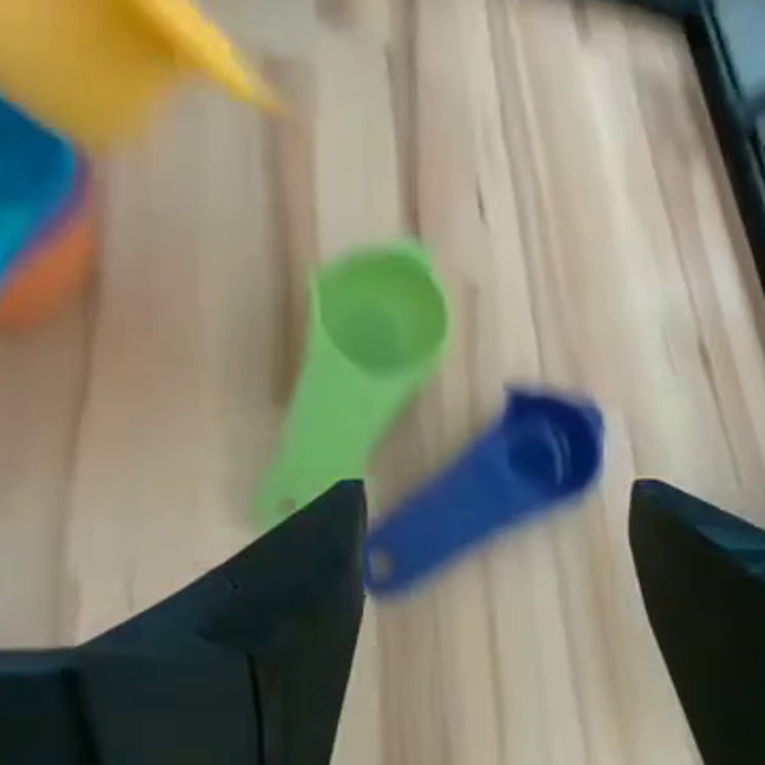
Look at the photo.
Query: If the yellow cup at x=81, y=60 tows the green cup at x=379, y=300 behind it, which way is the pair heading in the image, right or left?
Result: Left
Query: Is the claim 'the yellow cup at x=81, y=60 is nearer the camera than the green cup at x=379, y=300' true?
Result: Yes
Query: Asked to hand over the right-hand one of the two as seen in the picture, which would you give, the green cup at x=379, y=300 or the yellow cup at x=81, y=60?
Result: The green cup
